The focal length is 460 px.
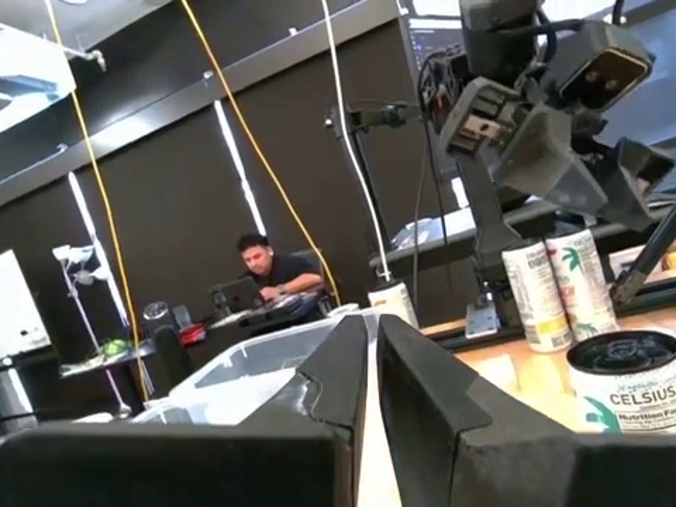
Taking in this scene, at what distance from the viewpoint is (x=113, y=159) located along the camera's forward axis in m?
3.39

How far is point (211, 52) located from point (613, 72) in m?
3.33

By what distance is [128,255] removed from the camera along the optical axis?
11.318 ft

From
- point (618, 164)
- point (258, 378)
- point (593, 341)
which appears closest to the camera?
point (593, 341)

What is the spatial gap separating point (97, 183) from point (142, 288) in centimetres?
88.1

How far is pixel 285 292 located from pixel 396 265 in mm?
1798

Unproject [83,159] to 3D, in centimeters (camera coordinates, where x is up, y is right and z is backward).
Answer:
(72.8, -197.6, -343.9)

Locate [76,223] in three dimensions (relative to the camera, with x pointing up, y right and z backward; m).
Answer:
(0.242, -2.081, -3.519)

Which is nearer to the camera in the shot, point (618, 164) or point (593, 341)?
point (593, 341)

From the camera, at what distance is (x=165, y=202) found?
3345mm

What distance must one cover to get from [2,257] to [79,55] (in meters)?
1.84

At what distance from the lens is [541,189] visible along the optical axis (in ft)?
1.05

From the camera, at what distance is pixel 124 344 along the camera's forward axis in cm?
300.5

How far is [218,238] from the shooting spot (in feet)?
10.81

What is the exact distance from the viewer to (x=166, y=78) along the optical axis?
3266 mm

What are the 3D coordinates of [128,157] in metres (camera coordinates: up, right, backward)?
(0.728, -1.580, -3.365)

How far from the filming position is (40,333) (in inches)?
150.59

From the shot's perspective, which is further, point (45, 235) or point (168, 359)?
point (45, 235)

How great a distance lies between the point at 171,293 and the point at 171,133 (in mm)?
1195

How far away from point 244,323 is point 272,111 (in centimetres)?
152.7

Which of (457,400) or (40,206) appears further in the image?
(40,206)

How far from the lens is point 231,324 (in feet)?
8.11

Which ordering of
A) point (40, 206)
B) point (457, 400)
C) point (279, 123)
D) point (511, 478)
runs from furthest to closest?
point (40, 206), point (279, 123), point (457, 400), point (511, 478)
